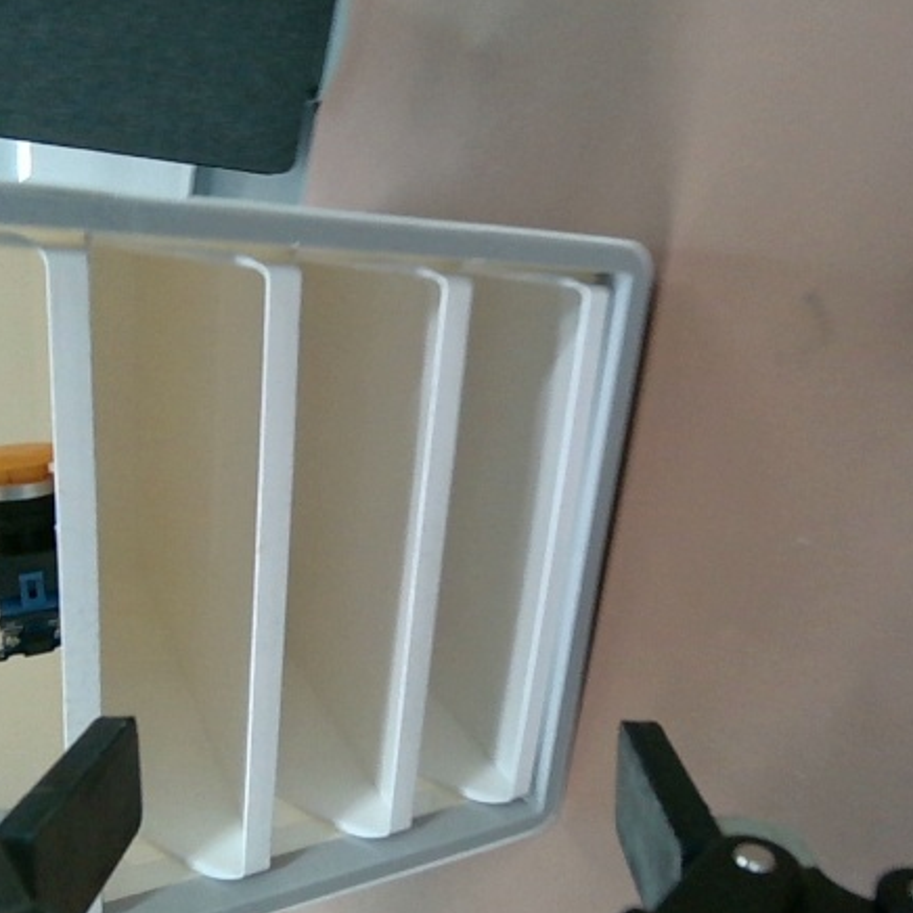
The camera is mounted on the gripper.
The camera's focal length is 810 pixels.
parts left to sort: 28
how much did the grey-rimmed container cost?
i can't tell its price from a photo.
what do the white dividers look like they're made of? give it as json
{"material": "plastic"}
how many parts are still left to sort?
28 parts
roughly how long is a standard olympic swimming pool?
50 metres
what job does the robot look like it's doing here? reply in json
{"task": "sorting or picking parts from a divided container"}
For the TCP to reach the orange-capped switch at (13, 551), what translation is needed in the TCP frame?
left: 142 mm; up: 17 mm; forward: 132 mm
